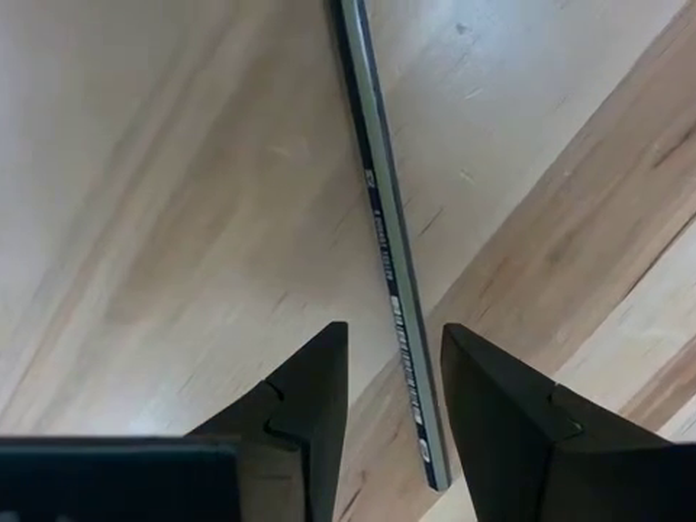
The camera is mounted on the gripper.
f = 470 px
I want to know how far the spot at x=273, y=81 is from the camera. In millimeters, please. Roughly 109 millimeters
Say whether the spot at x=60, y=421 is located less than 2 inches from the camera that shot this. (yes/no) No
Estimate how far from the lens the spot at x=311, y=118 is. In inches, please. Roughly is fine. Roughly 4 inches
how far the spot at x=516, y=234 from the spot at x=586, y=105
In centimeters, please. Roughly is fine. Roughly 4 centimeters
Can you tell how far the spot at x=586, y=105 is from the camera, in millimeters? Roughly 115 millimeters
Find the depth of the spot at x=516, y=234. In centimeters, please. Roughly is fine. Roughly 12 centimeters
